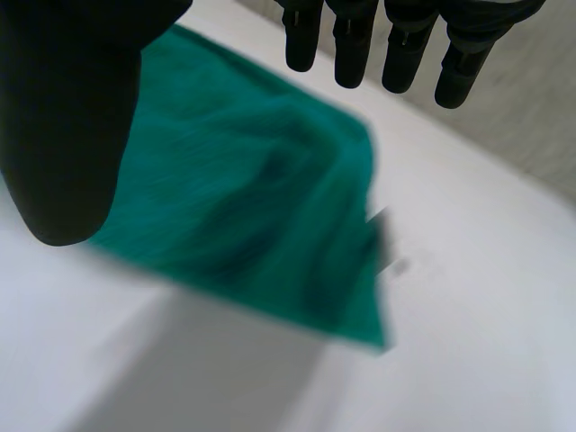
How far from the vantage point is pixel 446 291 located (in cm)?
31.6

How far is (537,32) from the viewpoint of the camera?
454mm

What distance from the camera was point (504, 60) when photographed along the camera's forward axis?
48.5 cm

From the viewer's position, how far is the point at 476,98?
52.8 cm

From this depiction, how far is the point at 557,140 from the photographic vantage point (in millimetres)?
540

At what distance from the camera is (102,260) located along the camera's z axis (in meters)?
0.203

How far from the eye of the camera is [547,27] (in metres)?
0.447

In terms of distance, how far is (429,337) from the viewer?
0.273 metres

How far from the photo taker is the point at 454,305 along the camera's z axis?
1.009 ft

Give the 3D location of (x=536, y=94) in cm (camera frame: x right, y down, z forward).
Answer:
(36.2, -17.1, 50.5)
